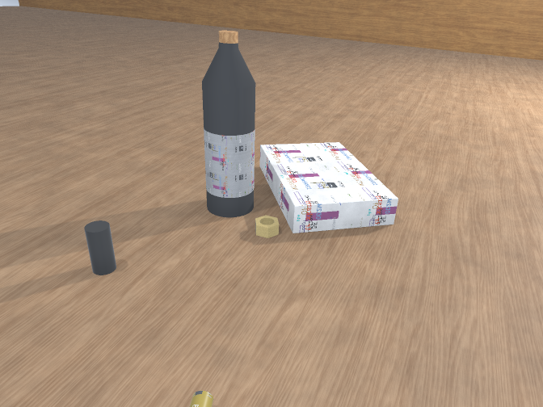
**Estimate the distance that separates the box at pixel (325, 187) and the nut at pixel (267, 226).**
approximately 14.1cm

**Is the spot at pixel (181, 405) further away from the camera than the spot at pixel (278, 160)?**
no

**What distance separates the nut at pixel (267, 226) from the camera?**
approximately 71.1cm

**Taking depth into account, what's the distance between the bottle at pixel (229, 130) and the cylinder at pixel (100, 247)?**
approximately 26.6cm

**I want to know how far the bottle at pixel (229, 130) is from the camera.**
approximately 70.0cm

